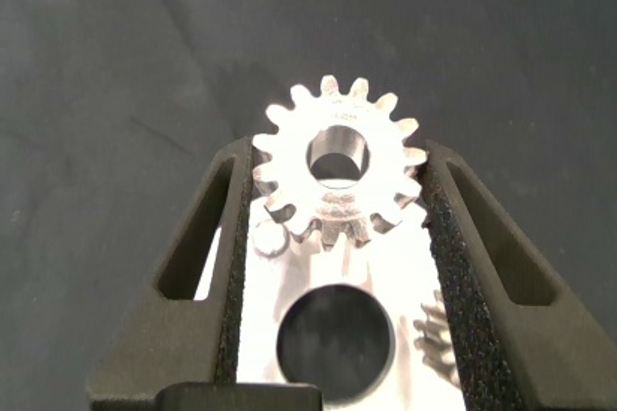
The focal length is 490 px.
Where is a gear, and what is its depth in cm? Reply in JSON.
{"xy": [336, 125], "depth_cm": 11.5}
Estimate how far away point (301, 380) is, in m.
0.206
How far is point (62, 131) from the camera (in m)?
0.207
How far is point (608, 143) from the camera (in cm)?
24.6
